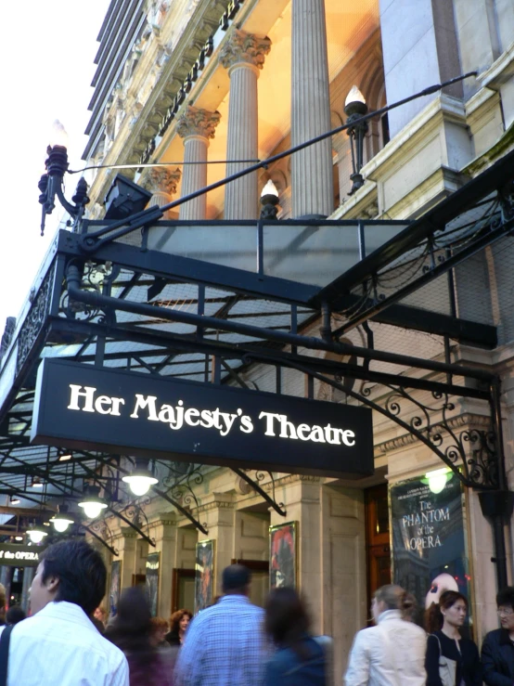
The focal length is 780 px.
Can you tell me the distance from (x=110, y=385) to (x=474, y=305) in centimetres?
461

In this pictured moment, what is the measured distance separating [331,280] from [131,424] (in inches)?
115

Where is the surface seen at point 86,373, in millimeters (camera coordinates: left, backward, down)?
(1441, -6574, 259)

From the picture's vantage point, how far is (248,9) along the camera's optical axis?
1781cm

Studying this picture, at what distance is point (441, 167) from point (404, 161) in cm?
117

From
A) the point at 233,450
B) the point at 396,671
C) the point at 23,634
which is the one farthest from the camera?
the point at 233,450

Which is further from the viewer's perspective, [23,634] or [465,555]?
[465,555]

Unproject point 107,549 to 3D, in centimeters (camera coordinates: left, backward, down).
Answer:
(443, -2295, 609)

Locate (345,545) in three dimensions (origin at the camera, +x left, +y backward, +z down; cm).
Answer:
(-132, -1155, 301)

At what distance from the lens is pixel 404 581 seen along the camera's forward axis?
897 cm

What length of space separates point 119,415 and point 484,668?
11.8 feet

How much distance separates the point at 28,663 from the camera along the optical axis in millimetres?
2217

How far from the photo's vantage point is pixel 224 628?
14.3 ft

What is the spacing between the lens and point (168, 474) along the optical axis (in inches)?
685

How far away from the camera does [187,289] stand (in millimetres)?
8953

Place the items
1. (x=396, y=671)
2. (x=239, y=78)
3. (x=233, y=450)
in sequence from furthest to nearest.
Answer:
(x=239, y=78)
(x=233, y=450)
(x=396, y=671)

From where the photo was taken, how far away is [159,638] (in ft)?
23.0

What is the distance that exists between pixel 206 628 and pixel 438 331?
4951mm

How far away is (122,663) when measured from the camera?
237 cm

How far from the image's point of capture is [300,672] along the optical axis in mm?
3537

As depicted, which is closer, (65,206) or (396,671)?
(396,671)

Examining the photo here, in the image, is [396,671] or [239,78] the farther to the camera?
[239,78]

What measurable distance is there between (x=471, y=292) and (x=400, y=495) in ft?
8.46
